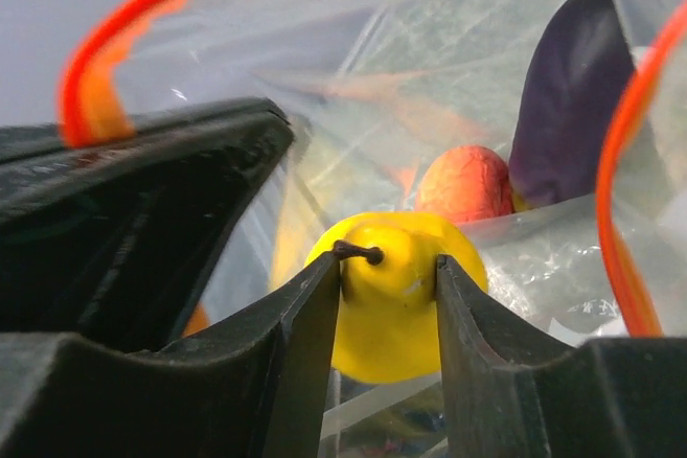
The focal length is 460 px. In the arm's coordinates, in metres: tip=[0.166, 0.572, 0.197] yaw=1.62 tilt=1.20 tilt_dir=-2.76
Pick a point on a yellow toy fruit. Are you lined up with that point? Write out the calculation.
Yellow toy fruit: pixel (392, 301)
Going straight down, the gripper lands at: (387, 261)
Offset right in the image ≈ 0.008 m
Offset up in the image ≈ -0.012 m
Image right, in the arm's axes = (cos(yaw), sin(yaw)) = (cos(1.62), sin(1.62)) = (-0.049, 0.999)
Image up, in the arm's axes = (-sin(yaw), cos(yaw)) = (-0.999, -0.049)
Move = offset right × image right + offset up × image up = 0.008 × (-0.049, 0.999) + (-0.012) × (-0.999, -0.049) = (0.012, 0.009) m
Goal = tip + move = (0.166, 0.572) + (0.012, 0.009) = (0.178, 0.581) m
Distance to move = √(0.012² + 0.009²) = 0.015 m
Lined up (within 0.02 m)? 0.015 < 0.02, so yes
